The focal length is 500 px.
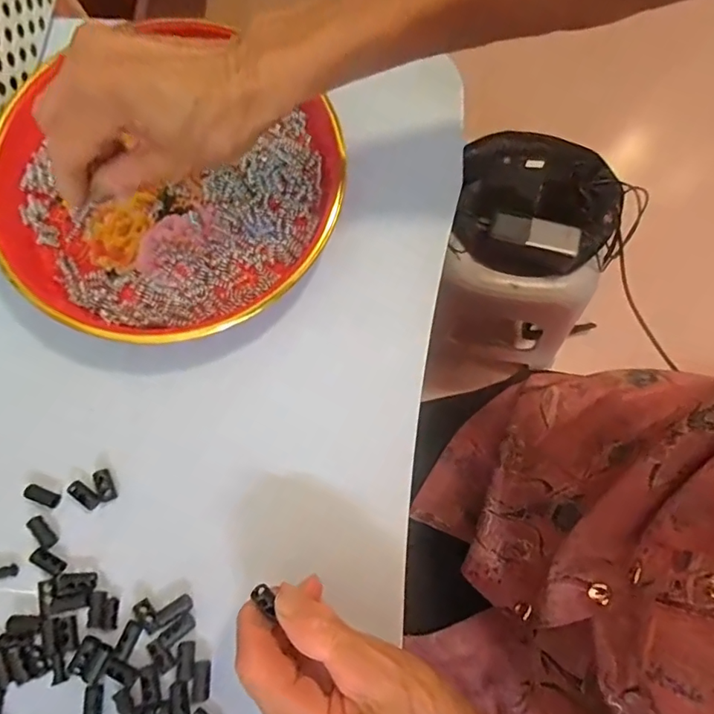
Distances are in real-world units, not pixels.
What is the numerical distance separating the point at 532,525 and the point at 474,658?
0.387ft

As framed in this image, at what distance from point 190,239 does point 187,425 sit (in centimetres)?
12.1

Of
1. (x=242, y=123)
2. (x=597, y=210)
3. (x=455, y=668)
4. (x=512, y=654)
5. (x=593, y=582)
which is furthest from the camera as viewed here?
(x=597, y=210)

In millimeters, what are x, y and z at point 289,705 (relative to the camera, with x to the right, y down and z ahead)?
(-29, 149, 206)

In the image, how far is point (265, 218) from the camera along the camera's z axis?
33.2 cm

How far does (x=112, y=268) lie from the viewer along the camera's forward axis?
328 millimetres

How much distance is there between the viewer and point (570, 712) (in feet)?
1.096

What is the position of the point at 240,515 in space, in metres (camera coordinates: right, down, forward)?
(-0.073, 0.099, 0.309)

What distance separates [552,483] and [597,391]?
0.340 ft

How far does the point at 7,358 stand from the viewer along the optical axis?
1.048ft

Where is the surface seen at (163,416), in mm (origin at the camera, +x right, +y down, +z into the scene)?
(-122, 38, 315)

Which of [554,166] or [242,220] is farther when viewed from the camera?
[554,166]

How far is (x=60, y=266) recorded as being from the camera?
327 millimetres

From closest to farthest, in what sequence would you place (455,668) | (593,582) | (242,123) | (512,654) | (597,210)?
1. (242,123)
2. (593,582)
3. (512,654)
4. (455,668)
5. (597,210)

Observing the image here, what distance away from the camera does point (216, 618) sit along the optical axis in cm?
27.4

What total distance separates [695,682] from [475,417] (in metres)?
0.269

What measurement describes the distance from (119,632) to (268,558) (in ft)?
0.284

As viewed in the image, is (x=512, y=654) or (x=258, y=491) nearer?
(x=258, y=491)

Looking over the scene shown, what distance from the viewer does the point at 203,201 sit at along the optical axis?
33.7cm

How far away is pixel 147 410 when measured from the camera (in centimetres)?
31.3

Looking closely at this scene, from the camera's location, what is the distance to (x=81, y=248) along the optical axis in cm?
33.2

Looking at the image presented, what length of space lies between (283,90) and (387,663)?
27.4 cm

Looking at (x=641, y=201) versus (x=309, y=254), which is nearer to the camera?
(x=309, y=254)
